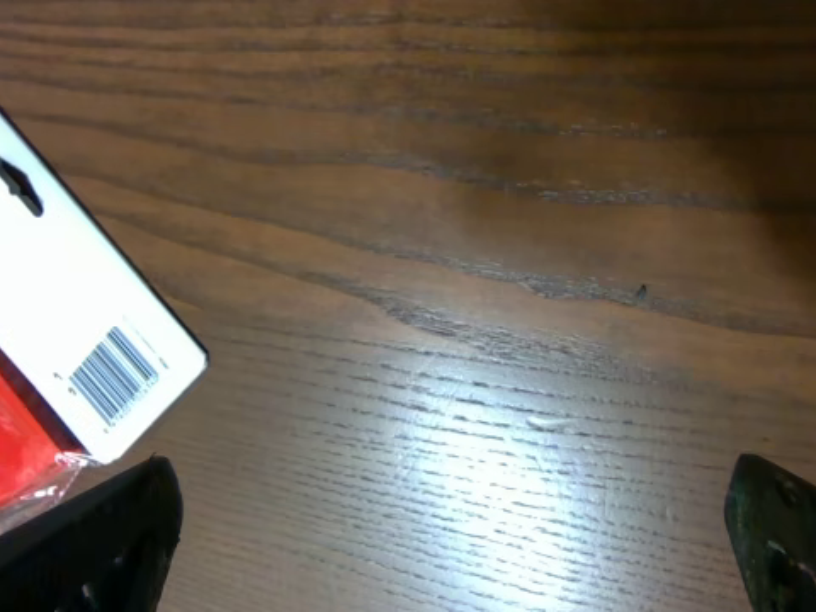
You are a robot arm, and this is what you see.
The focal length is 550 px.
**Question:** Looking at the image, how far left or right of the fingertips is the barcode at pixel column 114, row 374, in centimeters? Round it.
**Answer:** 12 centimeters left, more or less.

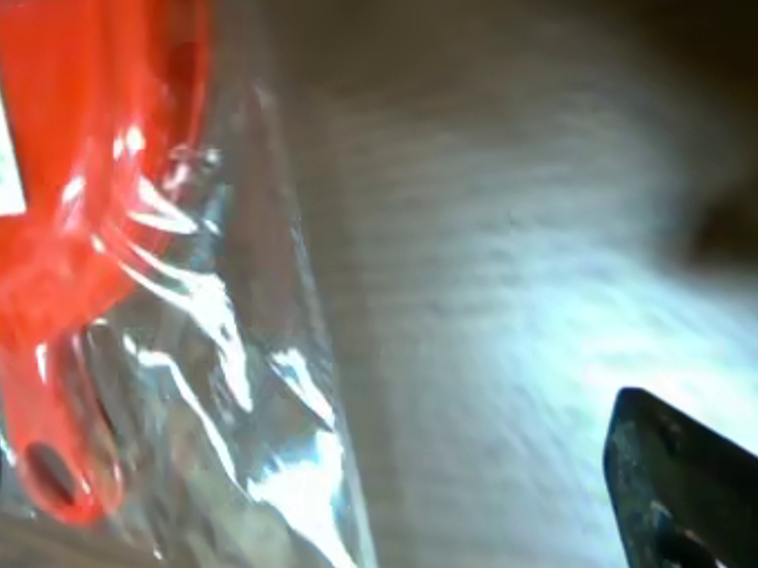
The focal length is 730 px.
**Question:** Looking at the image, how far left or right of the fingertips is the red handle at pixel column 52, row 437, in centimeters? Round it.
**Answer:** 7 centimeters left, more or less.

